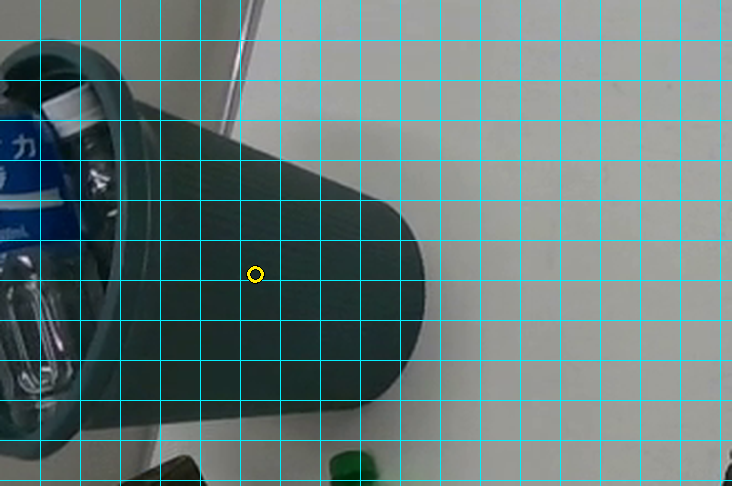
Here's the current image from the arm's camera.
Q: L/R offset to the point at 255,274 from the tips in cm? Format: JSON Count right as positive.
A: {"right_cm": -12.9}
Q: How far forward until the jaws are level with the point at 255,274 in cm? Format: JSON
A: {"result_cm": 26.3}
